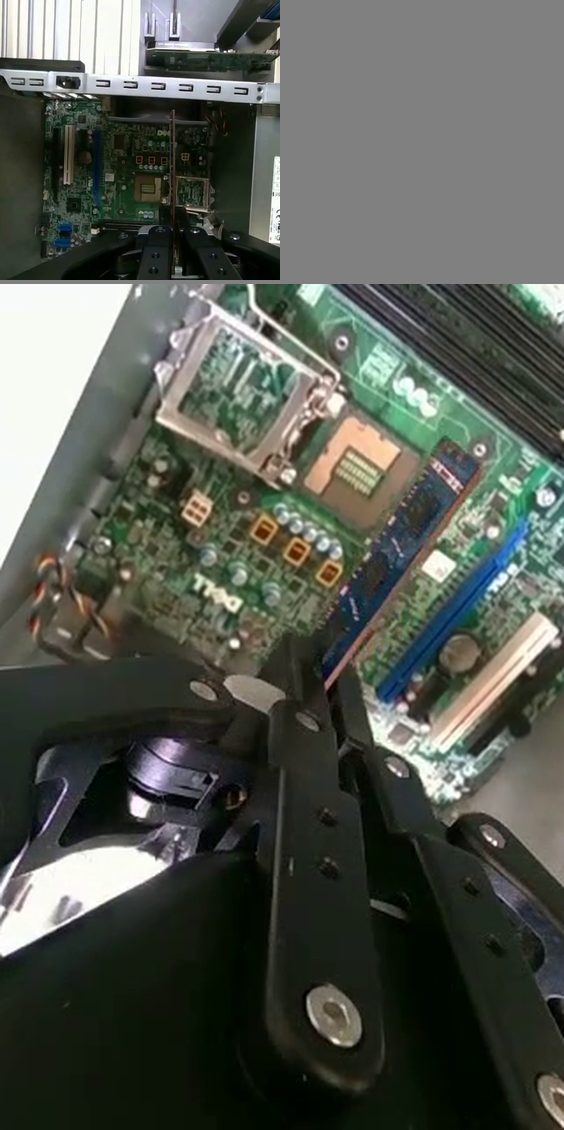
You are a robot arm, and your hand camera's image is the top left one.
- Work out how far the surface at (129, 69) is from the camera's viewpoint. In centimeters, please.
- Roughly 35 cm from the viewpoint.
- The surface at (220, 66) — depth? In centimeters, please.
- 30 cm.
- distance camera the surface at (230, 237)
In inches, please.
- 4 in, roughly.
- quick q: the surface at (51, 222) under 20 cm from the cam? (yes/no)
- No
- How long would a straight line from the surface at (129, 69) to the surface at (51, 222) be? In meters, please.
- 0.26 m or so.
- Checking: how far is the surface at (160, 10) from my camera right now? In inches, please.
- Roughly 13 in.
